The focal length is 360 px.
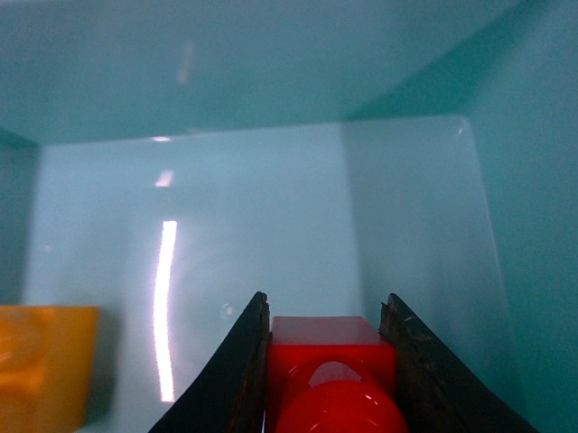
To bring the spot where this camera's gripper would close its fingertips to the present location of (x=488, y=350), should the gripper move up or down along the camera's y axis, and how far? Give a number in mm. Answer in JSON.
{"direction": "down", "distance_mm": 45}

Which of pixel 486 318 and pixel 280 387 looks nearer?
pixel 280 387

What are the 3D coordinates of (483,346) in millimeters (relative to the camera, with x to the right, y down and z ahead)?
(103, 66, 197)

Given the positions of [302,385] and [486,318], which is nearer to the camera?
[302,385]

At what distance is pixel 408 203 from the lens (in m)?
0.221

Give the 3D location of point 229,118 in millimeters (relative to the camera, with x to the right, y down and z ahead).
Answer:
(-38, -64, 216)

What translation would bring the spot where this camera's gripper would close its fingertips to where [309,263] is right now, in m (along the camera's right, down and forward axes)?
(0.000, 0.000, 0.114)

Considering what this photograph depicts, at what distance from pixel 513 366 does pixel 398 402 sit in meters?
0.148

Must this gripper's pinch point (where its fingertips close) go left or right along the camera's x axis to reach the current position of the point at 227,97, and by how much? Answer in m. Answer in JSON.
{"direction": "left", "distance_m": 0.045}

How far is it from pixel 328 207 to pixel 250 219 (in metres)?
0.048

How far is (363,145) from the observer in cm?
23.1

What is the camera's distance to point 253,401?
7.1cm

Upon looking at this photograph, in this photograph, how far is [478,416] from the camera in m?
0.063

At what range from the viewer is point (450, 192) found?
221mm

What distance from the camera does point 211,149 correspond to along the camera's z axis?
23.6cm

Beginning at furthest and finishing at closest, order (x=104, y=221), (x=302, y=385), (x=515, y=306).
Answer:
(x=104, y=221)
(x=515, y=306)
(x=302, y=385)

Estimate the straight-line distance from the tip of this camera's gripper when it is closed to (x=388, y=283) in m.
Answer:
0.118

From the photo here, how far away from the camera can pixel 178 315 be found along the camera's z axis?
0.212 meters

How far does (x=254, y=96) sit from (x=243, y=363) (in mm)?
157

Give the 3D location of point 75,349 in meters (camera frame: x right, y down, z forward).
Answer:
(-0.108, 0.062, 0.180)

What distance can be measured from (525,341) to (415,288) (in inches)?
2.35

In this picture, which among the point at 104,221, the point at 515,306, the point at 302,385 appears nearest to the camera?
the point at 302,385

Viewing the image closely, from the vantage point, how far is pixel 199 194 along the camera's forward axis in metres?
0.231

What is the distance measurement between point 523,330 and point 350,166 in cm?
13.2

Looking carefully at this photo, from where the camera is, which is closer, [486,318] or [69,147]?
[486,318]

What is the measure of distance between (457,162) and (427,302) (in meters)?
0.089

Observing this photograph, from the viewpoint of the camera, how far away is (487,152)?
214mm
